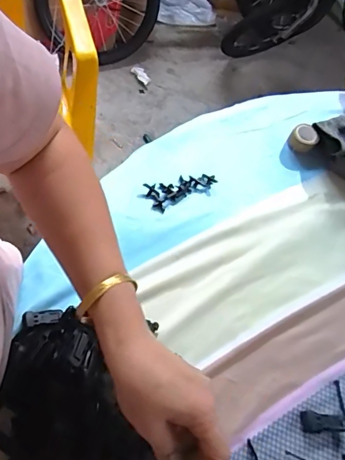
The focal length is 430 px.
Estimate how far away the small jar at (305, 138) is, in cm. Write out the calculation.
Edge pixels: (288, 138), (319, 138)
Real size ≈ 4.6 cm
Size in the image = 319 - 288 = 31 px
Depth = focal length × real size / size in the image = 430 × 4.6 / 31 = 63.8 cm
